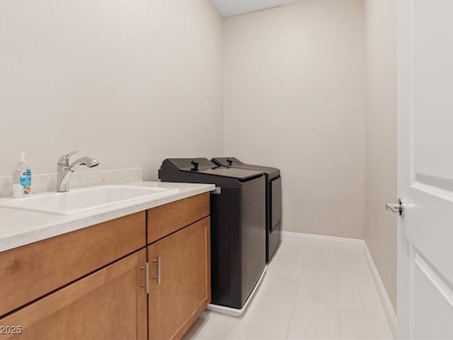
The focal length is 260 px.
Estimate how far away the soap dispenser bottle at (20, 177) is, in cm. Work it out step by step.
Opposite edges: (23, 152), (21, 196)
Real size: about 20.1 cm
Size in the image = sqrt((23 - 21)^2 + (196 - 152)^2) = 44 px
Distance from the camera = focal length * real size / size in the image = 260 * 20.1 / 44 = 118.8 cm
